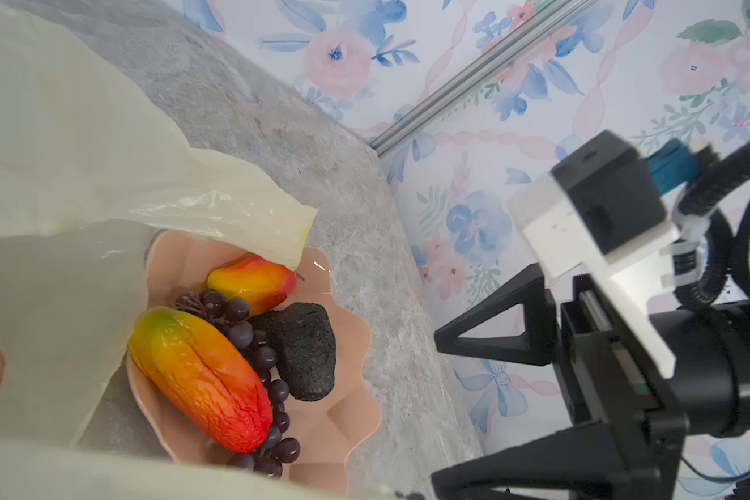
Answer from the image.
> Give the depth of the pink dish located at (336, 423) relative to the camera.
Approx. 0.390 m
> Looking at this picture, how long is the big mango located at (177, 347)?
Approx. 0.115 m
